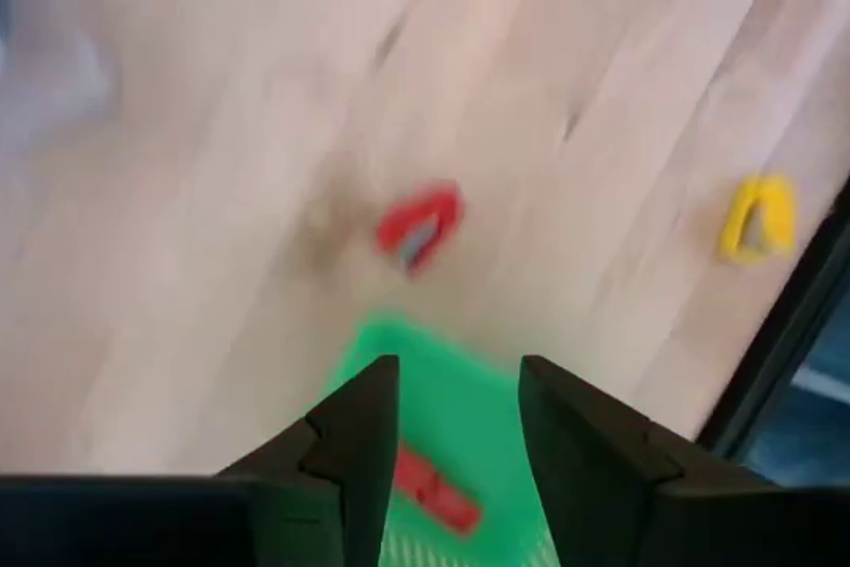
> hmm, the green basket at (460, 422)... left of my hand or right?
right
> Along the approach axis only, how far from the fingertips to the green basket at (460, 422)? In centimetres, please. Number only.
11.7
